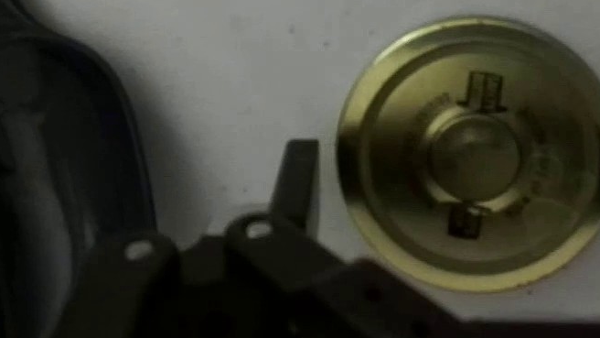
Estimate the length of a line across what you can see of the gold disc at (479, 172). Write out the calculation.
Physical size ≈ 6.7 cm
Edges: (479, 18), (479, 290)
Apparent size = 290 - 18 = 272 px
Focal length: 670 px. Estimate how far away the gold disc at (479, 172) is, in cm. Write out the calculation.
Distance = focal length · physical size / apparent size = 670 · 6.7 / 272 = 16.5 cm
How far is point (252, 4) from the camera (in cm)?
16.6
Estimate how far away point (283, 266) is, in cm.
10.4
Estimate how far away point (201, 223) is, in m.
0.176
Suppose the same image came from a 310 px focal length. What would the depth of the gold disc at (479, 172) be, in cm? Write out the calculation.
Distance = focal length · physical size / apparent size = 310 · 6.7 / 272 = 7.6 cm
